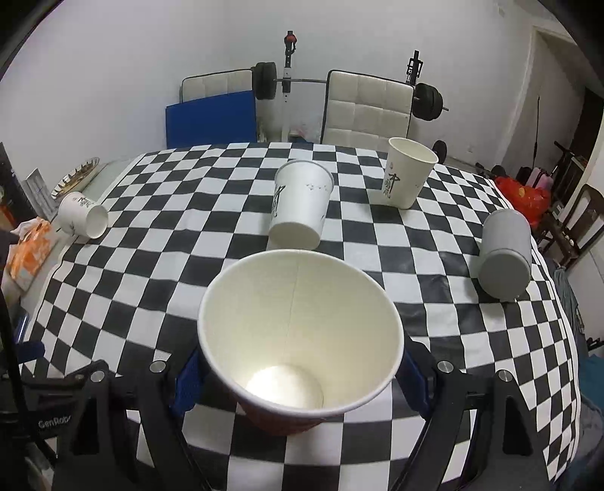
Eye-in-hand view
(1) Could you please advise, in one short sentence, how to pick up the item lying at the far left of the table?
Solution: Please grip it gently around its sides so that its thin wall isn't crushed.
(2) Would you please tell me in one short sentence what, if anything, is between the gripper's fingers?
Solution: A cup with a pale interior is between the gripper's fingers.
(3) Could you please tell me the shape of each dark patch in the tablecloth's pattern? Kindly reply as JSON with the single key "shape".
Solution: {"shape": "square"}
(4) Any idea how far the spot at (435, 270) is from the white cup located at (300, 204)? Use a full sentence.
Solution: The 3D distance between the spot at (435, 270) and the white cup located at (300, 204) comes to 181mm.
